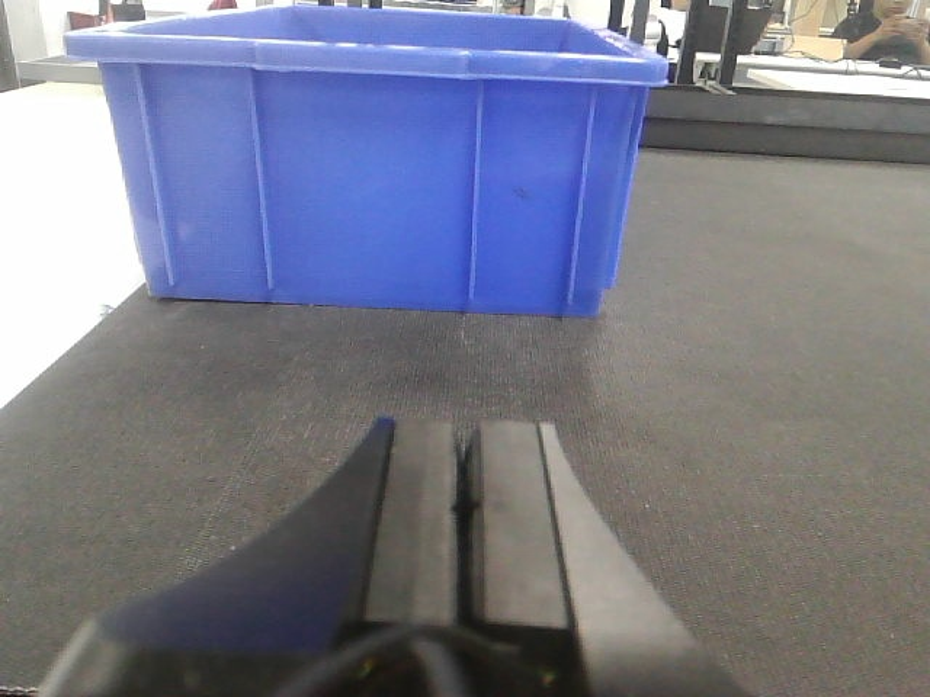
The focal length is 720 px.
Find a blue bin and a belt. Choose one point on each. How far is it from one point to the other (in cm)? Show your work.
Blue bin: pixel (372, 174), depth ≈ 44.7 cm
Belt: pixel (754, 378), depth ≈ 43.0 cm
Difference across the image ≈ 26.1 cm
Depth difference = 44.7 - 43.0 = 1.7 cm
Straight-line distance = √(difference across the image² + depth difference²) = √(26.1² + 1.7²) = 26.2 cm
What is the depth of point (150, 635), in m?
0.061
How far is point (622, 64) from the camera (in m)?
0.412
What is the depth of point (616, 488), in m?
0.329
